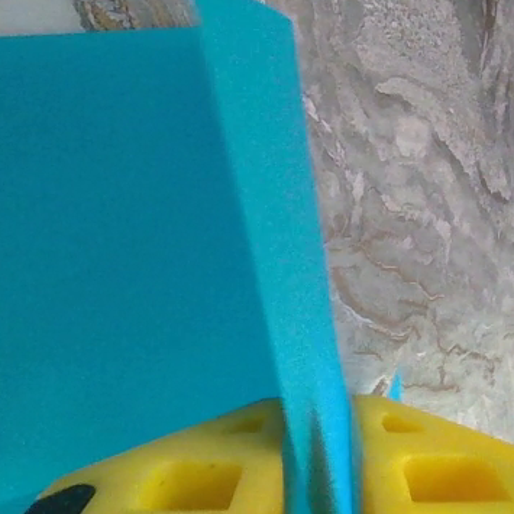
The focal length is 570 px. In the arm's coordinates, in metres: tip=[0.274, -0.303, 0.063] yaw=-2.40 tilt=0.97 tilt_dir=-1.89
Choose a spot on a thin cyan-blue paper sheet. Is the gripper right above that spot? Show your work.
Thin cyan-blue paper sheet: at (100, 194)
Where the gripper would land: (178, 381)
Gap right in the image: about -0.015 m
Gap up in the image: about 0.038 m
Image right, in the arm's axes = (cos(yaw), sin(yaw)) = (cos(-2.40), sin(-2.40)) = (-0.737, -0.675)
Image up, in the arm's axes = (-sin(yaw), cos(yaw)) = (0.675, -0.737)
Move = gap right * image right + gap up * image up = -0.015 * (-0.737, -0.675) + 0.038 * (0.675, -0.737) = (0.037, -0.018) m
New position = tip + move = (0.274, -0.303) + (0.037, -0.018) = (0.311, -0.321) m
Distance to move = sqrt(0.037^2 + (-0.018)^2) = 0.041 m
Lined up (within 0.02 m)? 0.041 >= 0.02, so no
